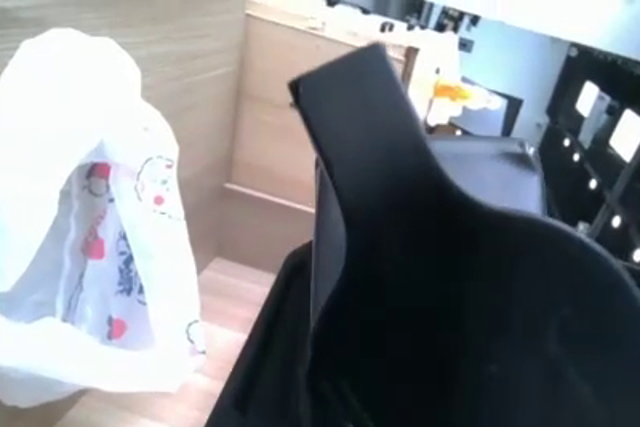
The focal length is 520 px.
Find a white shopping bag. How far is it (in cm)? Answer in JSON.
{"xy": [109, 319], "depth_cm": 55.6}
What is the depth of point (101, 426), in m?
0.579
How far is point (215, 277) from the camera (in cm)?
88.2
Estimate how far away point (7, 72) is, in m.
0.362
